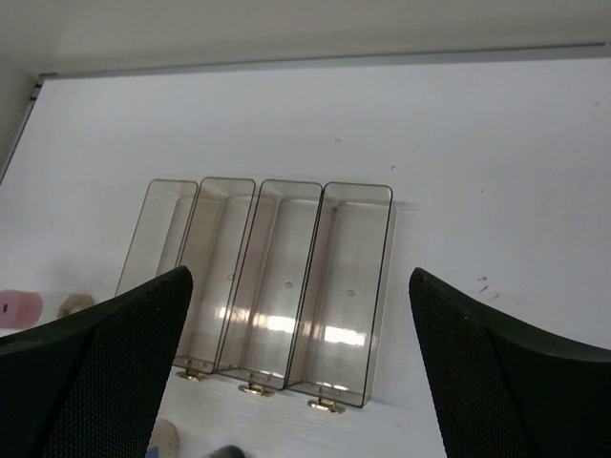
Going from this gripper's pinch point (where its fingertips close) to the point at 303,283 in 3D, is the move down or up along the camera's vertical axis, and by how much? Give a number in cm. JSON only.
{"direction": "down", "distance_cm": 4.9}

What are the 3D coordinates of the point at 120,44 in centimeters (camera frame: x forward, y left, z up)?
(61.5, 32.1, 30.2)

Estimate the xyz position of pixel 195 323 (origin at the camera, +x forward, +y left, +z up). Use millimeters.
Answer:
(482, 154, -126)

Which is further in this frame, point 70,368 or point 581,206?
point 581,206

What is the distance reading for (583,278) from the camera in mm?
381

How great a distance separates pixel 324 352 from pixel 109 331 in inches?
14.35

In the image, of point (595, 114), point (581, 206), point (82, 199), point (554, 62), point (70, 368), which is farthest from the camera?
point (82, 199)

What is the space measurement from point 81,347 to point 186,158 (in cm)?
52.5

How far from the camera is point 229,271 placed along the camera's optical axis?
1.616 feet

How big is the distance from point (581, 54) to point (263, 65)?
17.01 inches

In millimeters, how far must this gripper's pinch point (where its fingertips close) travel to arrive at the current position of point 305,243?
327

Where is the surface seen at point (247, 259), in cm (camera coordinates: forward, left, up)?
(49.1, 8.7, -4.3)

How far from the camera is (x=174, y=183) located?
1.788ft

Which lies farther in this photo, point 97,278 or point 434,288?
point 97,278

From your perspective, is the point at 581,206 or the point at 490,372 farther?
the point at 581,206

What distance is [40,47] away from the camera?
662 mm

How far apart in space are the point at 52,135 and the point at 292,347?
60.6 cm

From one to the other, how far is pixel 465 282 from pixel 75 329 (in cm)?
39.6

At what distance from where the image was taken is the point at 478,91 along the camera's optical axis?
475 mm

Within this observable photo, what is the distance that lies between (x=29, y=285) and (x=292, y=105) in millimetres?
493

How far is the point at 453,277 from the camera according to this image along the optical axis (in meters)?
0.415

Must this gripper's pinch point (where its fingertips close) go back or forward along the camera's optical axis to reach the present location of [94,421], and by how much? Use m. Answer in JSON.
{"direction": "back", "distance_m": 0.064}

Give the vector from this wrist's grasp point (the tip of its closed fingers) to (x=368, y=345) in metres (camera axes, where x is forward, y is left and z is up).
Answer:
(0.269, -0.067, -0.115)

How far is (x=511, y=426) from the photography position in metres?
0.072

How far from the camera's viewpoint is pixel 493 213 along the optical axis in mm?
425

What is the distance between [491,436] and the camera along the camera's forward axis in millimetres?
80

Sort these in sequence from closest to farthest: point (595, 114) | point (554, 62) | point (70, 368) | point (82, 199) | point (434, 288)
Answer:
point (70, 368), point (434, 288), point (595, 114), point (554, 62), point (82, 199)
